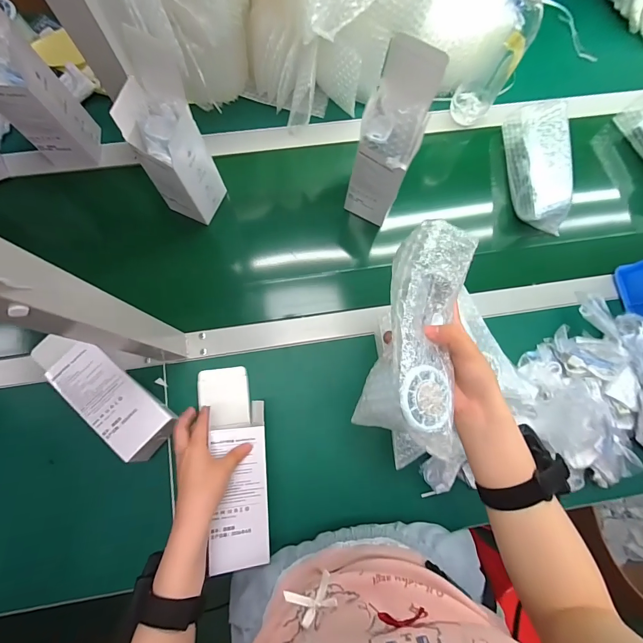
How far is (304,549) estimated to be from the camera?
436 mm

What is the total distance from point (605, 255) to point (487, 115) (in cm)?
38.6

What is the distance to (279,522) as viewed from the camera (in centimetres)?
51.3

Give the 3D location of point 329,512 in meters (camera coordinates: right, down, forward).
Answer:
(0.013, 0.288, 0.534)

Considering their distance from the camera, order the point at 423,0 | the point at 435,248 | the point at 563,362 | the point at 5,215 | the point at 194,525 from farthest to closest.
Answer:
1. the point at 5,215
2. the point at 563,362
3. the point at 423,0
4. the point at 194,525
5. the point at 435,248

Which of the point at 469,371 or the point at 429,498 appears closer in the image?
the point at 469,371

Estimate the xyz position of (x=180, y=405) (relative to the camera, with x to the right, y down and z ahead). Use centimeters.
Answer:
(-21.0, 12.5, 52.7)

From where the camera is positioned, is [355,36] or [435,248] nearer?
[435,248]

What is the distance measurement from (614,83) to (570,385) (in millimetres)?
693

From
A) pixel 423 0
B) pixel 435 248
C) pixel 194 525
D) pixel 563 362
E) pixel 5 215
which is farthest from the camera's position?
pixel 5 215

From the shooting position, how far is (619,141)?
26.06 inches

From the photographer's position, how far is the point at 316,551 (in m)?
0.41

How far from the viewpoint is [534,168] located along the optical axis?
0.57 metres

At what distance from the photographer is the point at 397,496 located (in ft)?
1.73

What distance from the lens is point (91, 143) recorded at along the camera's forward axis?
572 millimetres

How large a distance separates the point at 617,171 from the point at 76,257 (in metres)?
1.14

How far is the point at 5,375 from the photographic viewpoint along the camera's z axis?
0.67m

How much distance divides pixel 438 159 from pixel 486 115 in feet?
0.51

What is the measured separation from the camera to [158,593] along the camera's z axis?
33.4cm

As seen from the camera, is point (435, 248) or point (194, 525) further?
point (194, 525)

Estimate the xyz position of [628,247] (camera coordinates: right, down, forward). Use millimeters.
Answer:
(594, -143, 688)

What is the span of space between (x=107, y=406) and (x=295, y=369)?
10.05 inches

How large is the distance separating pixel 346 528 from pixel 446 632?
238 millimetres
